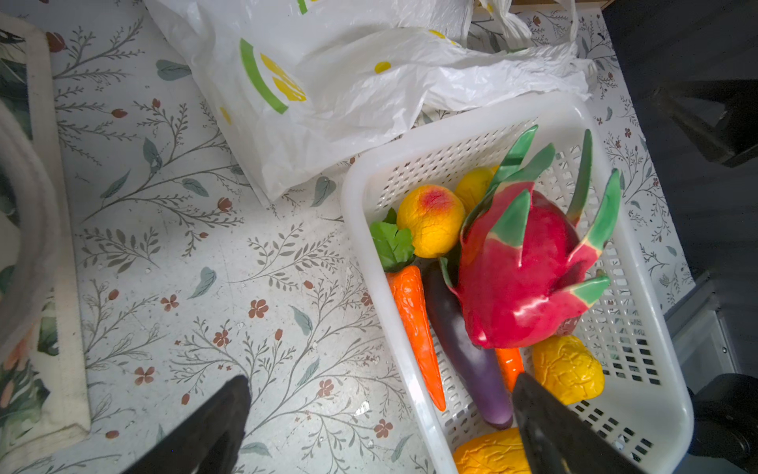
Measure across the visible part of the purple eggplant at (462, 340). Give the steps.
Actual span ≈ 17.4 cm
Edges: (424, 274), (511, 424)
Span in pixels = √((511 − 424)² + (424 − 274)²) = 173 px
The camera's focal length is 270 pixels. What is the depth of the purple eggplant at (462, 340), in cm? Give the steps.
Distance from the camera = focal length × actual span / span in pixels = 270 × 17.4 / 173 = 27.2 cm
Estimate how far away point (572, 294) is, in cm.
17.8
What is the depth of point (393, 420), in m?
0.28
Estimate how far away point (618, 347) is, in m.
0.29
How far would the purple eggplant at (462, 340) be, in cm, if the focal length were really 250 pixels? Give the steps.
Distance from the camera = focal length × actual span / span in pixels = 250 × 17.4 / 173 = 25.1 cm
